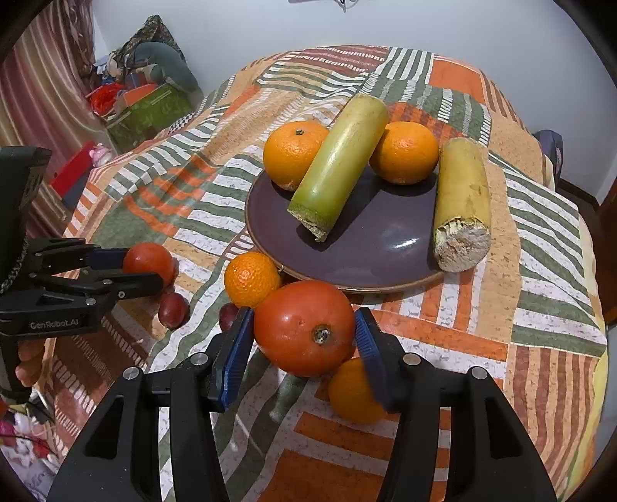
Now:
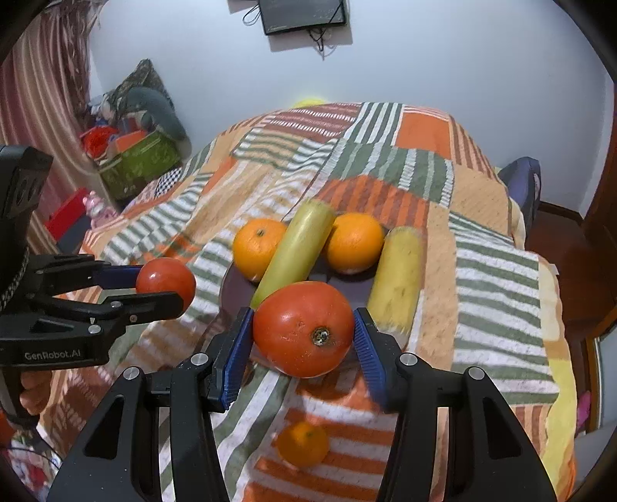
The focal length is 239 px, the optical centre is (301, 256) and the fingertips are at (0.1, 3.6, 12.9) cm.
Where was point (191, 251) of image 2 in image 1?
[210, 172]
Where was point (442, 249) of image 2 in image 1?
[491, 176]
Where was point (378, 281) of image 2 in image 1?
[448, 180]
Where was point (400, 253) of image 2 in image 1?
[465, 156]
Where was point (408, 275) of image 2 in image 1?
[479, 177]
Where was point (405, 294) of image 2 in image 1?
[482, 193]
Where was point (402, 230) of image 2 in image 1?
[460, 139]
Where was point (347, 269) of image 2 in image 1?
[400, 178]
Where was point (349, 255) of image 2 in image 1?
[403, 161]
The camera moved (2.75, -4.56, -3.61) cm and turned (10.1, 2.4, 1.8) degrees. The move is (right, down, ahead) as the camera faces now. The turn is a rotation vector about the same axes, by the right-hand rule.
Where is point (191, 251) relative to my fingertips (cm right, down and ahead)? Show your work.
Same point in image 1: (210, 172)
Lens distortion: too large to triangulate
Estimated depth ≈ 31.3 cm
Right of the camera ≈ -15.5 cm
Down from the camera ≈ -0.6 cm
Offset = (right, down, depth) - fingertips = (-15.5, -0.6, 31.3) - (0.1, 3.6, 12.9) = (-15.6, -4.2, 18.4) cm
Is that point where the fingertips would close? no
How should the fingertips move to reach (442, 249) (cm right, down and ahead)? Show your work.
Same point in image 1: (491, 176)
Lens distortion: too large to triangulate
Estimated depth ≈ 22.8 cm
Right of the camera ≈ 15.3 cm
Down from the camera ≈ -0.8 cm
Offset = (right, down, depth) - fingertips = (15.3, -0.8, 22.8) - (0.1, 3.6, 12.9) = (15.2, -4.4, 9.9) cm
Is that point where the fingertips would close? no
